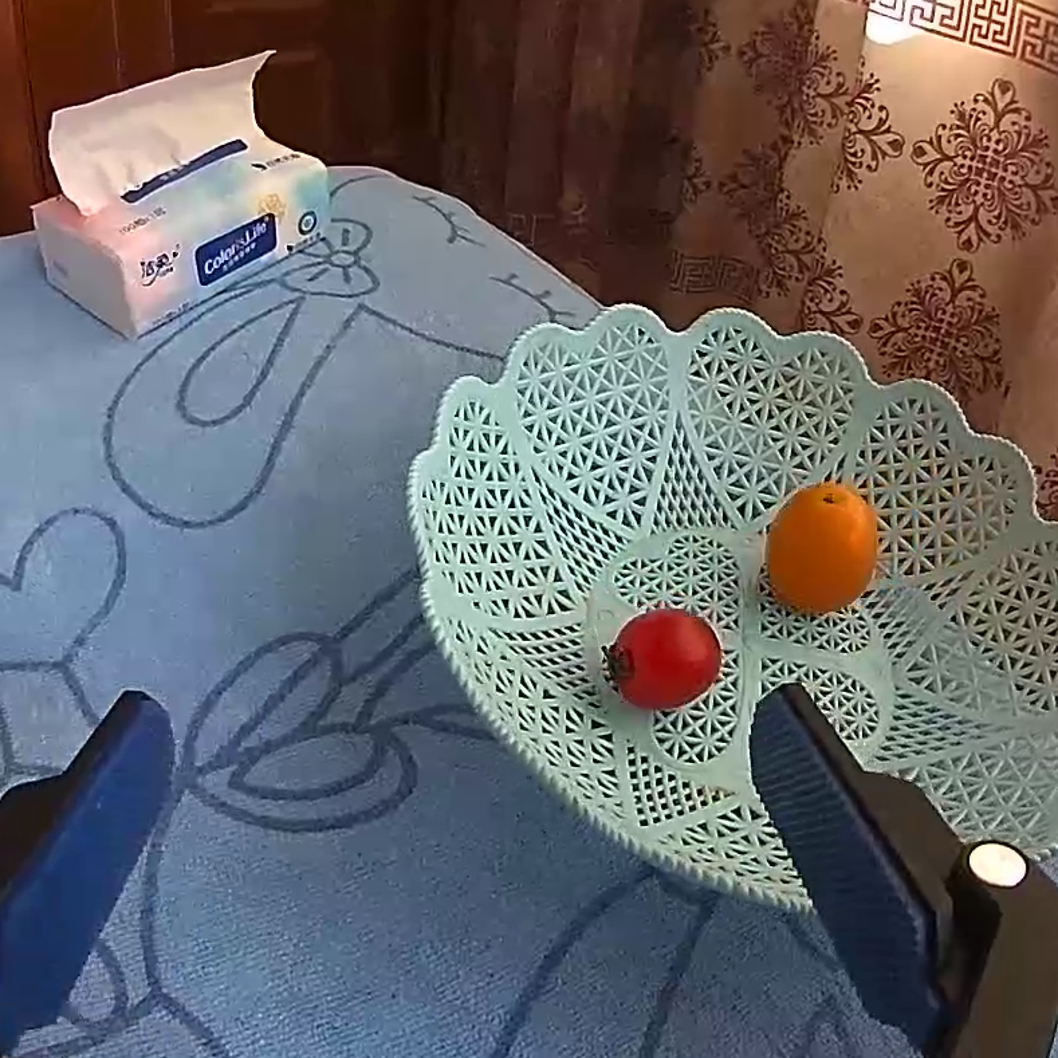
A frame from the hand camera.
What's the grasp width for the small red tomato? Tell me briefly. Roughly 31 mm.
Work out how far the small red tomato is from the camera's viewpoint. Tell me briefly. Looks like 209 mm.
